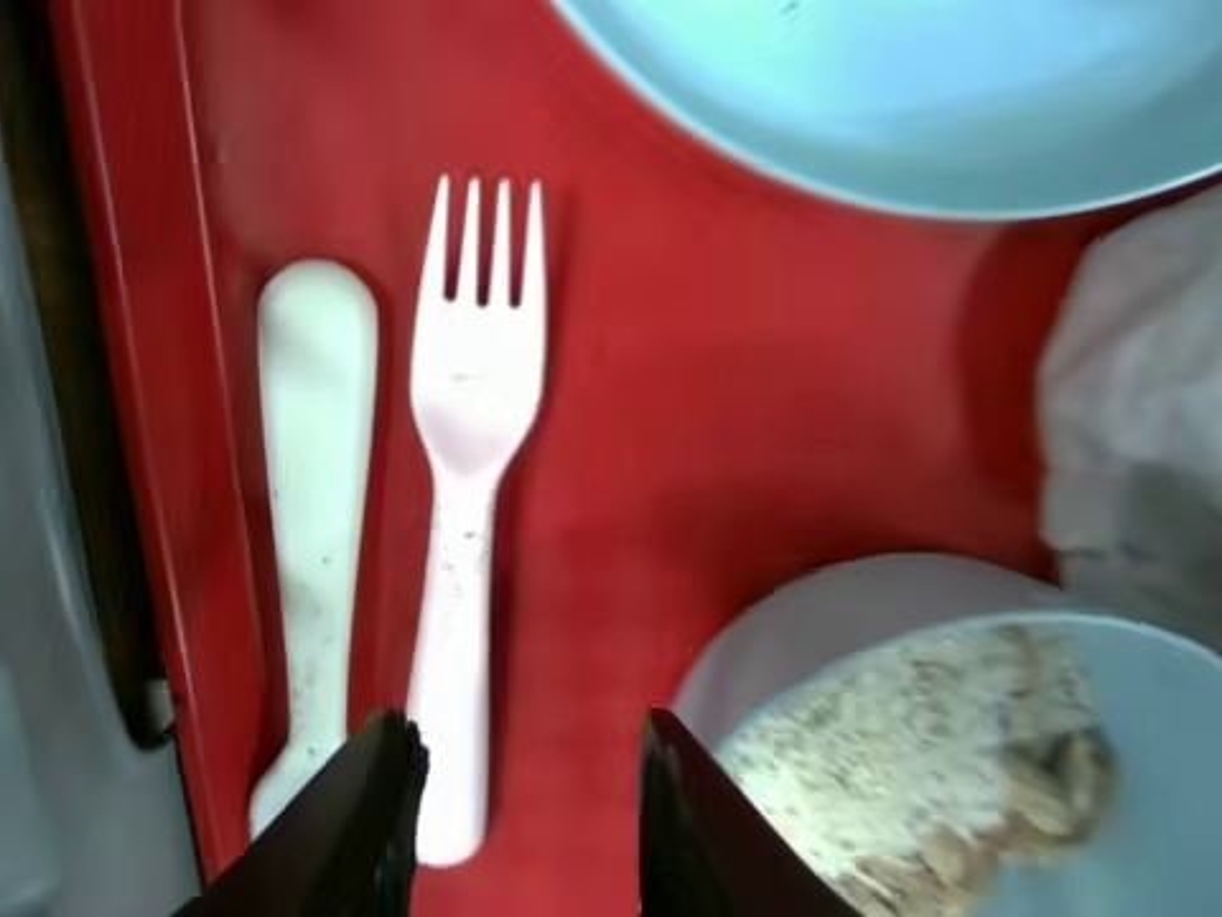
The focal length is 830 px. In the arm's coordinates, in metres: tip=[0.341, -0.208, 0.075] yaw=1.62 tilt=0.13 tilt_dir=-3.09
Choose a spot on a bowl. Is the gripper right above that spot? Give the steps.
Bowl: pixel (989, 767)
Going straight down, the gripper lands at: (528, 504)
Error right in the picture ~ 0.102 m
Error up in the picture ~ -0.058 m
Picture right, in the arm's axes = (cos(yaw), sin(yaw)) = (cos(1.62), sin(1.62)) = (-0.049, 0.999)
Picture up, in the arm's axes = (-sin(yaw), cos(yaw)) = (-0.999, -0.049)
Move = error right * picture right + error up * picture up = 0.102 * (-0.049, 0.999) + (-0.058) * (-0.999, -0.049) = (0.053, 0.105) m
Target = tip + move = (0.341, -0.208) + (0.053, 0.105) = (0.394, -0.103) m
Length of the move = sqrt(0.053**2 + 0.105**2) = 0.118 m
Lined up (within 0.02 m)? 0.118 >= 0.02, so no
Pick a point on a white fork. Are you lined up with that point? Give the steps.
White fork: pixel (467, 485)
Going straight down, the gripper lands at: (528, 504)
Error right in the picture ~ -0.012 m
Error up in the picture ~ 0.005 m
Picture right, in the arm's axes = (cos(yaw), sin(yaw)) = (cos(1.62), sin(1.62)) = (-0.049, 0.999)
Picture up, in the arm's axes = (-sin(yaw), cos(yaw)) = (-0.999, -0.049)
Move = error right * picture right + error up * picture up = -0.012 * (-0.049, 0.999) + 0.005 * (-0.999, -0.049) = (-0.004, -0.012) m
Target = tip + move = (0.341, -0.208) + (-0.004, -0.012) = (0.337, -0.220) m
Length of the move = sqrt((-0.004)**2 + (-0.012)**2) = 0.013 m
Lined up (within 0.02 m)? 0.013 < 0.02, so yes
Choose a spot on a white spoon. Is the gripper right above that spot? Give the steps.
White spoon: pixel (314, 485)
Going straight down, the gripper lands at: (528, 504)
Error right in the picture ~ -0.042 m
Error up in the picture ~ 0.006 m
Picture right, in the arm's axes = (cos(yaw), sin(yaw)) = (cos(1.62), sin(1.62)) = (-0.049, 0.999)
Picture up, in the arm's axes = (-sin(yaw), cos(yaw)) = (-0.999, -0.049)
Move = error right * picture right + error up * picture up = -0.042 * (-0.049, 0.999) + 0.006 * (-0.999, -0.049) = (-0.004, -0.042) m
Target = tip + move = (0.341, -0.208) + (-0.004, -0.042) = (0.337, -0.250) m
Length of the move = sqrt((-0.004)**2 + (-0.042)**2) = 0.042 m
Lined up (within 0.02 m)? 0.042 >= 0.02, so no
